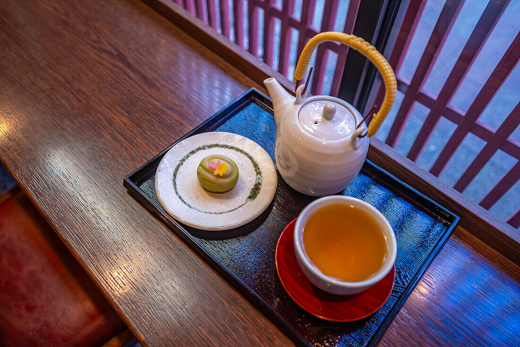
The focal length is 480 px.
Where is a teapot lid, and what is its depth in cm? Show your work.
Location: (326, 119)
Endpoints: (299, 112), (355, 127)
Span in pixels = sqrt((355 - 299)^2 + (127 - 112)^2) = 58 px
Physical span ≈ 5.9 cm
Distance from the camera = focal length * physical span / span in pixels = 480 * 5.9 / 58 = 48.8 cm
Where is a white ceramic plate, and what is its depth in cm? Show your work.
Location: (209, 203)
Endpoints: (155, 185), (277, 179)
Span in pixels = sqrt((277 - 155)^2 + (185 - 179)^2) = 122 px
Physical span ≈ 13.9 cm
Distance from the camera = focal length * physical span / span in pixels = 480 * 13.9 / 122 = 54.7 cm
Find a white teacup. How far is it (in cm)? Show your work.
Location: (333, 281)
Endpoints: (294, 226), (391, 268)
Span in pixels = sqrt((391 - 294)^2 + (268 - 226)^2) = 106 px
Physical span ≈ 9.8 cm
Distance from the camera = focal length * physical span / span in pixels = 480 * 9.8 / 106 = 44.4 cm
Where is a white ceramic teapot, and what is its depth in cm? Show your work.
Location: (324, 127)
Endpoints: (302, 192), (354, 36)
Span in pixels = sqrt((354 - 302)^2 + (192 - 36)^2) = 164 px
Physical span ≈ 16.9 cm
Distance from the camera = focal length * physical span / span in pixels = 480 * 16.9 / 164 = 49.5 cm
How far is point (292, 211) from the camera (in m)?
0.551
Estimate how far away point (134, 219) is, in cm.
54.7
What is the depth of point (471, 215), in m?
0.549
